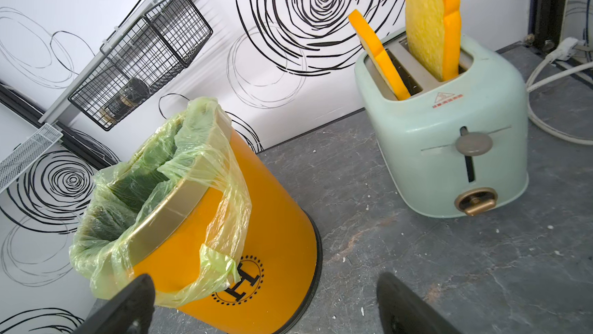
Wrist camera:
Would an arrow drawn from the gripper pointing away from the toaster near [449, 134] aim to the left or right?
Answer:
Left.
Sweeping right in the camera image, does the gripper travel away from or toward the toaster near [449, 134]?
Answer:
Toward.
